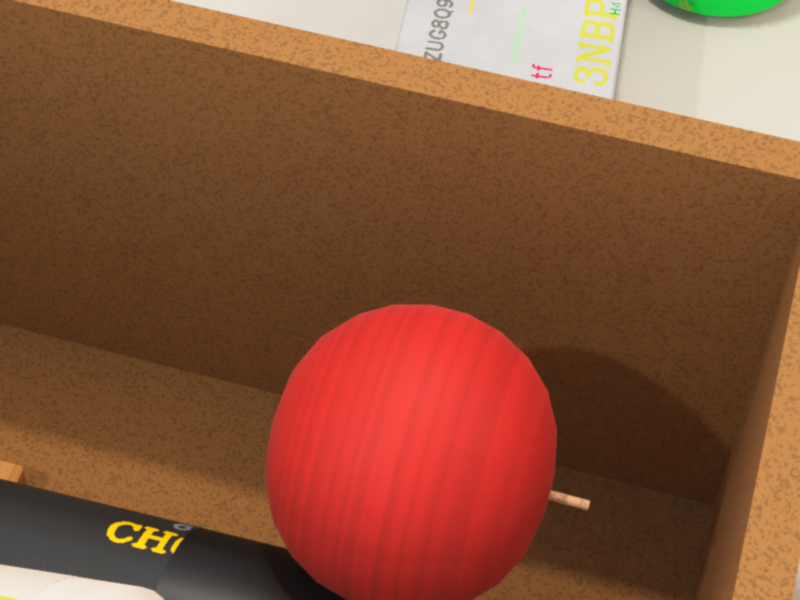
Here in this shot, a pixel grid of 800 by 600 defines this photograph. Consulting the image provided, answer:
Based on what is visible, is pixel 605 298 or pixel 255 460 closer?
pixel 605 298

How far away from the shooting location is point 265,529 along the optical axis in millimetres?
604

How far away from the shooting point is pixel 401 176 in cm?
52.2

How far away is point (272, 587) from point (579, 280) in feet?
0.44

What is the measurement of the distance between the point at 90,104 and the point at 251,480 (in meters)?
0.14

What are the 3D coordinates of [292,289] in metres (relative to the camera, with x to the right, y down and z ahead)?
(-0.033, -0.003, 0.581)

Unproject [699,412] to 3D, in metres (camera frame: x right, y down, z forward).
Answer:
(0.092, 0.034, 0.572)

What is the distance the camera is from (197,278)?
591 millimetres

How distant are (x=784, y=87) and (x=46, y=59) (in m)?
0.32

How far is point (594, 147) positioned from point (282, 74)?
0.09 meters

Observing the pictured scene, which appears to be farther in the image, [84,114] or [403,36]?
[403,36]

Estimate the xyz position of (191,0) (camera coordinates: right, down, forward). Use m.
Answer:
(-0.083, -0.120, 0.745)

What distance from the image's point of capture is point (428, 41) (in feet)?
2.08

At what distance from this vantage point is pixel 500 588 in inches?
23.34

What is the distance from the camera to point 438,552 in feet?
1.44

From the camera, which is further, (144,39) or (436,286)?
(436,286)

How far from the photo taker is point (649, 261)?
1.708 feet

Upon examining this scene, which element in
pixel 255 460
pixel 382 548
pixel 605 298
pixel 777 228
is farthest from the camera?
pixel 255 460

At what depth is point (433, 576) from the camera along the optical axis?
0.44 m

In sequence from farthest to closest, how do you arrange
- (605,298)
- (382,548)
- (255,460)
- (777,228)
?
(255,460)
(605,298)
(777,228)
(382,548)

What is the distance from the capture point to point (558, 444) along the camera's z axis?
60.9 centimetres

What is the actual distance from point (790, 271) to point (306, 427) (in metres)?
0.14

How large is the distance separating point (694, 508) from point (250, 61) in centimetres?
22.0
